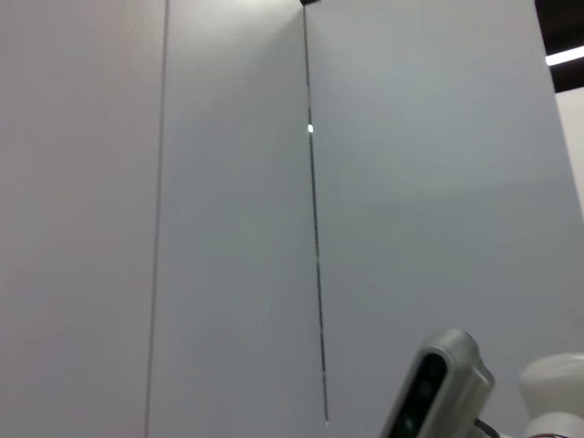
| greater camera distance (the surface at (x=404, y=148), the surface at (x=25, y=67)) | surface at (x=404, y=148) |
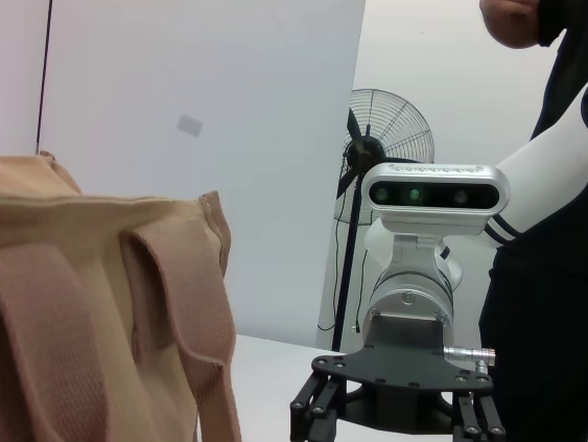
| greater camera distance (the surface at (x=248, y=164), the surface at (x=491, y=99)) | surface at (x=491, y=99) |
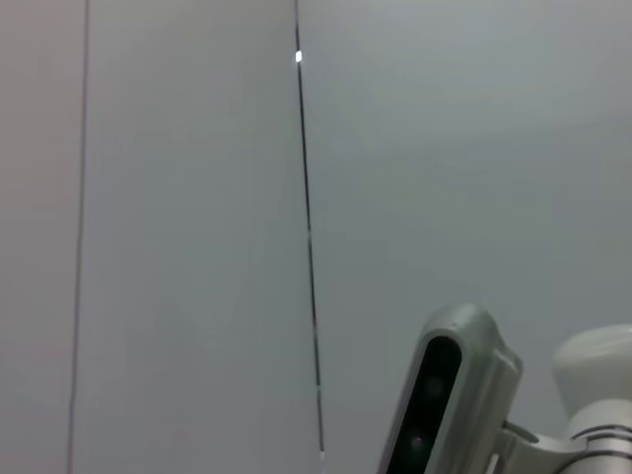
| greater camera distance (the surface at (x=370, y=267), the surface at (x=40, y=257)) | surface at (x=370, y=267) |
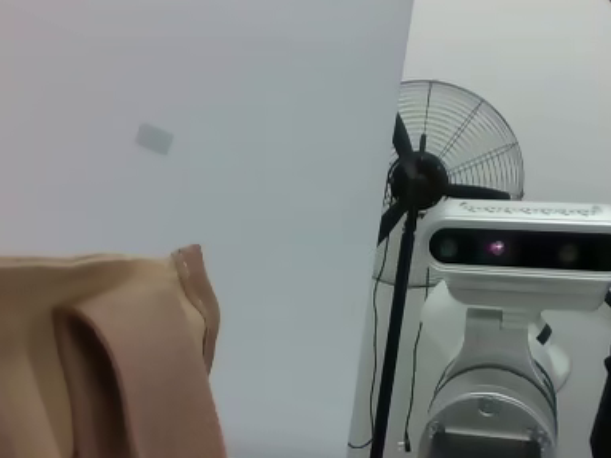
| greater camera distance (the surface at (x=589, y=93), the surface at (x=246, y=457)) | surface at (x=589, y=93) |
